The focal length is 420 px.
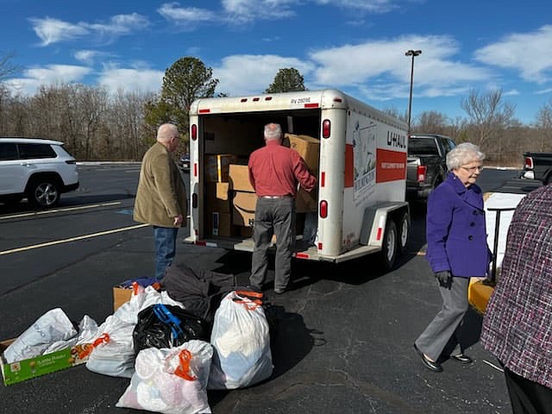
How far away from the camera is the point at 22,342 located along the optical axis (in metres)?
3.11

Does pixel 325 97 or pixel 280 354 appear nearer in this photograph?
pixel 280 354

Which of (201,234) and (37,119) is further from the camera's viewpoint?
(37,119)

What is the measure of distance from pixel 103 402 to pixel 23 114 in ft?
183

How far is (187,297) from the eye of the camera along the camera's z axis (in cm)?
349

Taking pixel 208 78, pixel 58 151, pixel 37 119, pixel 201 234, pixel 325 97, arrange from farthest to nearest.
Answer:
pixel 37 119 > pixel 208 78 > pixel 58 151 > pixel 201 234 > pixel 325 97

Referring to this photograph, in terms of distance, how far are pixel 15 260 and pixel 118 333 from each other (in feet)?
13.9

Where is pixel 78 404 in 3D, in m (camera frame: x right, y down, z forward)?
(-1.33, 1.33, 2.82)

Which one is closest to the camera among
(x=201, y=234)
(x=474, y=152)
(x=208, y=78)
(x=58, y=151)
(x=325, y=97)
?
(x=474, y=152)

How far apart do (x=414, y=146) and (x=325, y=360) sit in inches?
382

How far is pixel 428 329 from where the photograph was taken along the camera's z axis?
338cm

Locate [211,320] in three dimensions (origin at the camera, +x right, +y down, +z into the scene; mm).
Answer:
(-510, 900, 3328)

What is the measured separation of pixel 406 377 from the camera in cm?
323

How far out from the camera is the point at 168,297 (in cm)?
349

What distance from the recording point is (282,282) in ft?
16.3

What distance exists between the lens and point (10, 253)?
22.4 ft

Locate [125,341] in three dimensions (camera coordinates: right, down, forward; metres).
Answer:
(-1.11, 0.99, 3.11)

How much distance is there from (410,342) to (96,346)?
2.67 m

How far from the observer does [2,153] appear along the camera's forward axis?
10422 millimetres

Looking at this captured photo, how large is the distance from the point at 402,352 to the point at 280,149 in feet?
8.04

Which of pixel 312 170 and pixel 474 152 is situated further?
pixel 312 170

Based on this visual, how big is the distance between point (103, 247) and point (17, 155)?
536 cm

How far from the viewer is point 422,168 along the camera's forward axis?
10.6 metres
